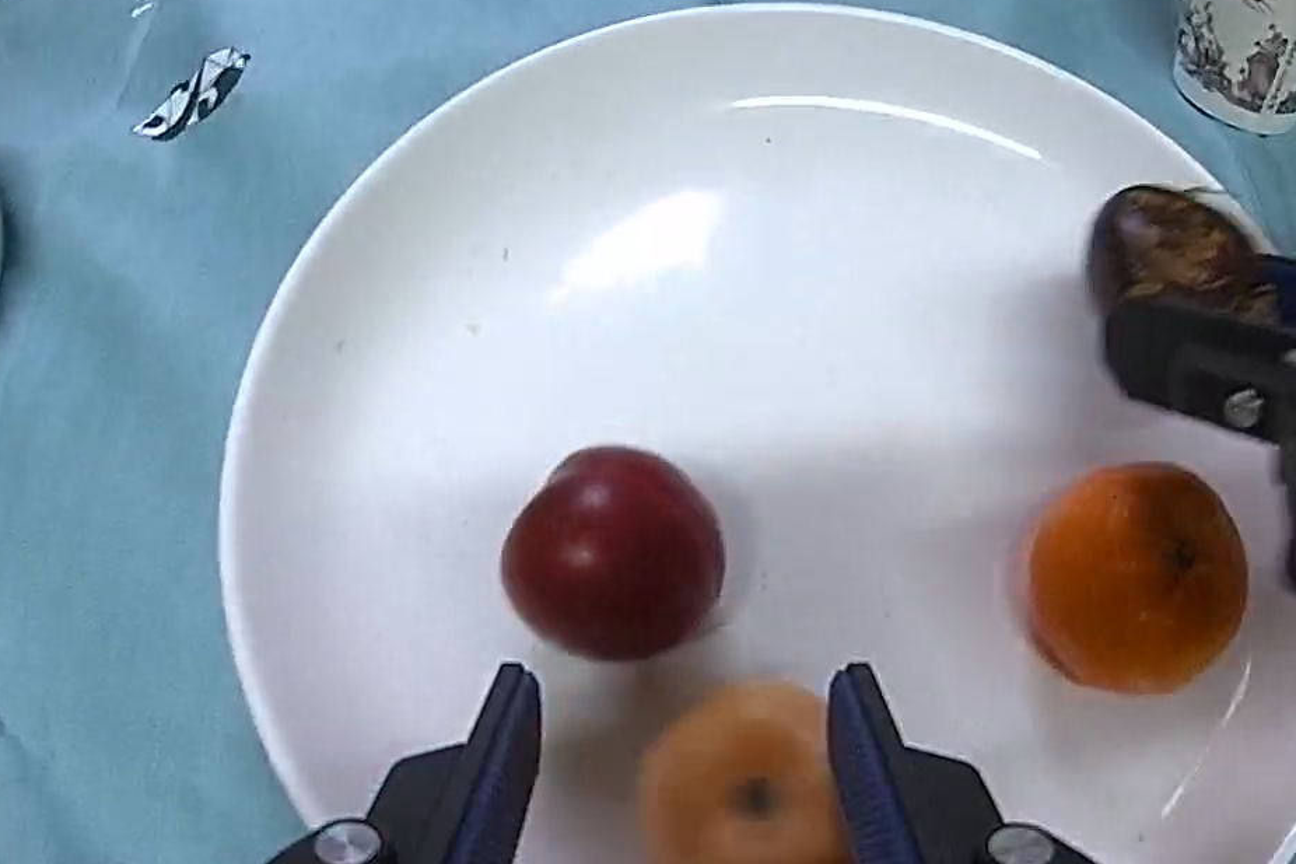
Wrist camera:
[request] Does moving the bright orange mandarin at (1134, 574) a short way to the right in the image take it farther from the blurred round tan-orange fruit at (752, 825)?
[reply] Yes.
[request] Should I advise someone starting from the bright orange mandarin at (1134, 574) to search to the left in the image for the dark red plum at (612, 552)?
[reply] Yes.
